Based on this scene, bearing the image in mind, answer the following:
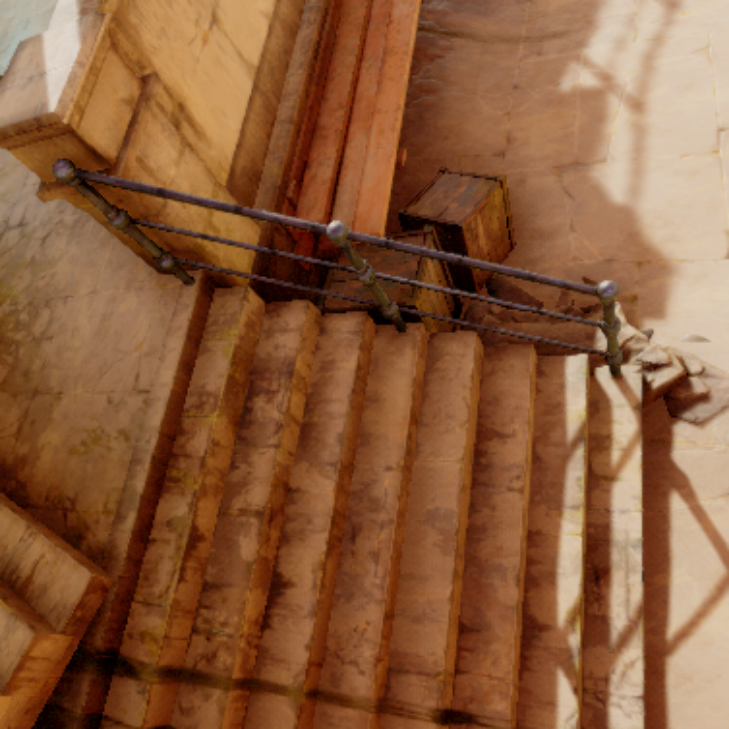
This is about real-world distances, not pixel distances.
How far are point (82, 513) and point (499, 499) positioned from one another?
7.44ft

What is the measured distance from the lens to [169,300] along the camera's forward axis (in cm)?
364

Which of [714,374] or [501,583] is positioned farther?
[714,374]

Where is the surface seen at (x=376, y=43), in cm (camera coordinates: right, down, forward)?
(7, -237, 482)

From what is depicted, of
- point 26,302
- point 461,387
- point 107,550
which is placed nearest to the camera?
point 107,550

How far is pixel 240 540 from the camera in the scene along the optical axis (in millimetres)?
3131

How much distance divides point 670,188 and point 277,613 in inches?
167

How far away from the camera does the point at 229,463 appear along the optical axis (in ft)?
11.1

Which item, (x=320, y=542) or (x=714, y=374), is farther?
(x=714, y=374)

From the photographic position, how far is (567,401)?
3738 mm

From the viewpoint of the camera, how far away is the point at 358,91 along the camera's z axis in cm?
465

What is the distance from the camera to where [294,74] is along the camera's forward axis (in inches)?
182

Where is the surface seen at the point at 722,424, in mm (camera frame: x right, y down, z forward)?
(2128, 374, 3751)

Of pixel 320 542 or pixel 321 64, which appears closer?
pixel 320 542

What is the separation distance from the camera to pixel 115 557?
117 inches

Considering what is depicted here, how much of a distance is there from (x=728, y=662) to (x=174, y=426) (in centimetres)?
315

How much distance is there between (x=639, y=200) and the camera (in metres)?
4.93

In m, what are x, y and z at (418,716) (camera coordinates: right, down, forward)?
(0.26, 1.73, 2.91)

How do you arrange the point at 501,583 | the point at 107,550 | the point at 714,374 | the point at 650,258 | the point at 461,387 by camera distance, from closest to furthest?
the point at 107,550, the point at 501,583, the point at 461,387, the point at 714,374, the point at 650,258

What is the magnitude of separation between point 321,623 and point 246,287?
6.29ft

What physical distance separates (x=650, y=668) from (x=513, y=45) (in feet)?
19.4

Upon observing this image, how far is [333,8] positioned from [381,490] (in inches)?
154

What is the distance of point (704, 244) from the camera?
4582mm
